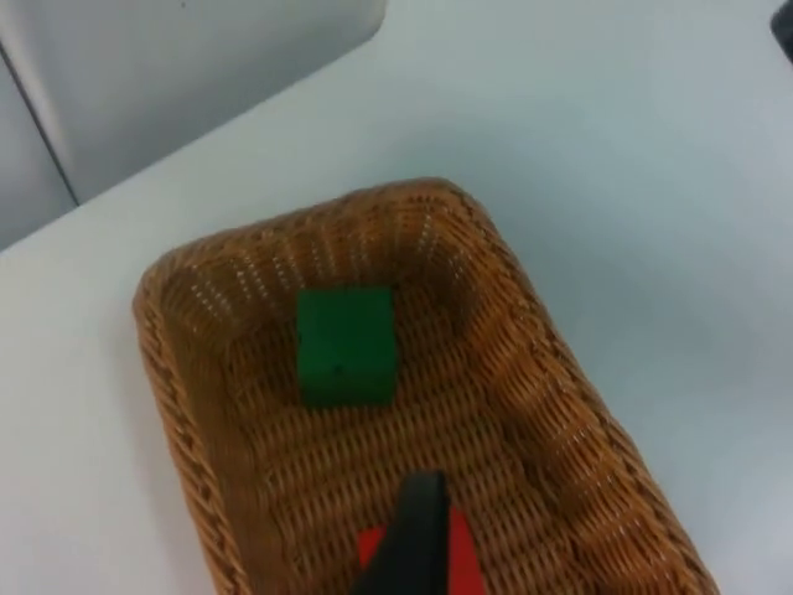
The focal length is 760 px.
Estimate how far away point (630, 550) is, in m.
0.357
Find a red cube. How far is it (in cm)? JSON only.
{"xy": [462, 558], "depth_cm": 33.2}
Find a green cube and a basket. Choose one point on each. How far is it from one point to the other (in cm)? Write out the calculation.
Green cube: at (345, 343), depth: about 38.2 cm
Basket: at (556, 409), depth: about 38.5 cm
Difference in the image plane: about 11.2 cm
Depth difference = 38.5 - 38.2 = 0.3 cm
Straight-line distance = sqrt(difference in the image plane^2 + depth difference^2) = sqrt(11.2^2 + 0.3^2) = 11.2 cm
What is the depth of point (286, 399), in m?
0.420
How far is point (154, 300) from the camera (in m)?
0.383
